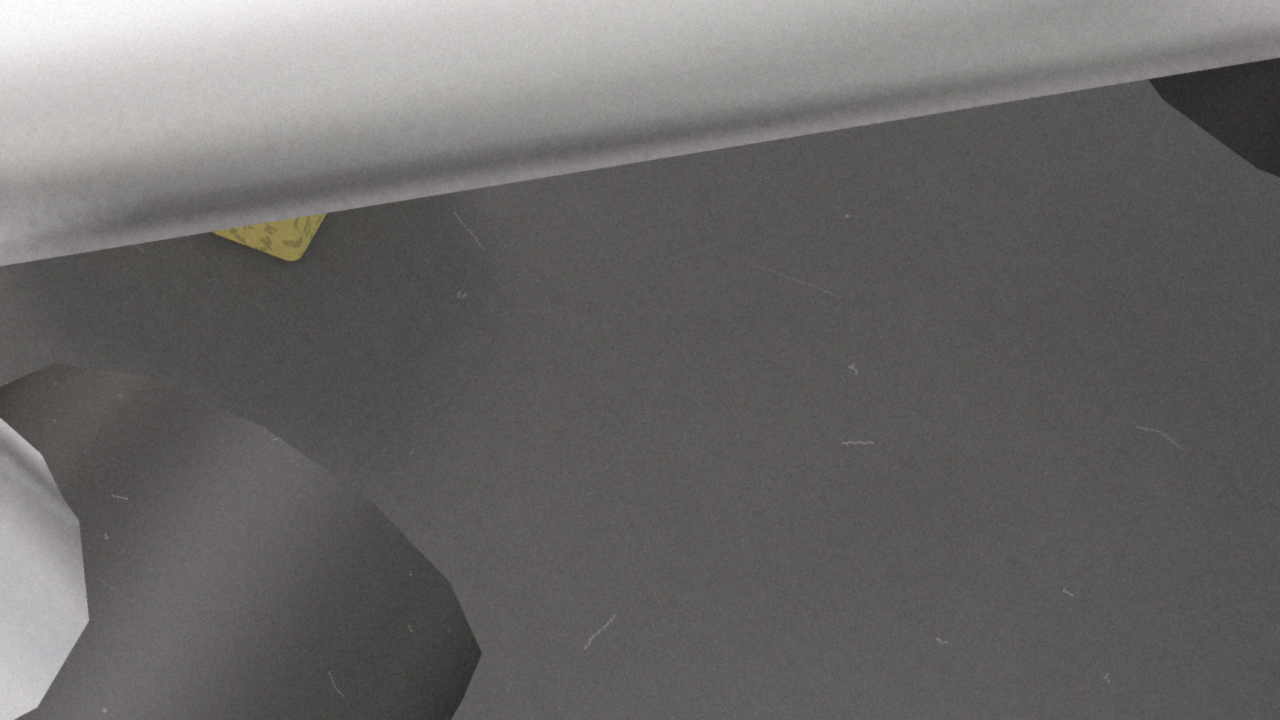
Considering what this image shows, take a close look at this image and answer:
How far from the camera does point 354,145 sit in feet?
1.718

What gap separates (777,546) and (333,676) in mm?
255

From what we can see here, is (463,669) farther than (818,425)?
No

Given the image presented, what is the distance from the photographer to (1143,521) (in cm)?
79.8

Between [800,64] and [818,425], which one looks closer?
[800,64]

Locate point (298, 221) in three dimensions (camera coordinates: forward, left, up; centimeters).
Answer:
(82.2, 7.8, 3.1)

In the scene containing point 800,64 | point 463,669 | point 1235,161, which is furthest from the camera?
point 1235,161

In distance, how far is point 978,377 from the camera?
2.682 feet

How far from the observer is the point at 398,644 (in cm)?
56.0

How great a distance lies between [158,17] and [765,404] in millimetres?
329

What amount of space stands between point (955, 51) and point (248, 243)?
1.036 ft

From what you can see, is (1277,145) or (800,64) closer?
(800,64)

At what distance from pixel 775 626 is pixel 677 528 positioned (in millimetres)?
32

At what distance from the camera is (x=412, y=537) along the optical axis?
0.796 meters

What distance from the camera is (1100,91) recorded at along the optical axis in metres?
0.860

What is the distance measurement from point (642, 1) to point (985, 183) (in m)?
0.330

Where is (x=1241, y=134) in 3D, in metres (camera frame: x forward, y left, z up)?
(0.611, -0.102, 0.038)

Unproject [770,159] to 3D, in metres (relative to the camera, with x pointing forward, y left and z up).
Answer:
(0.849, -0.031, 0.047)

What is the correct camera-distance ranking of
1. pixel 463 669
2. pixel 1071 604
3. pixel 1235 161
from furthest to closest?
pixel 1235 161 → pixel 1071 604 → pixel 463 669

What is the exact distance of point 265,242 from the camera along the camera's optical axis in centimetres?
82.9

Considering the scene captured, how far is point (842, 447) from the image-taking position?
80.8 cm

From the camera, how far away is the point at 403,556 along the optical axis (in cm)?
56.2
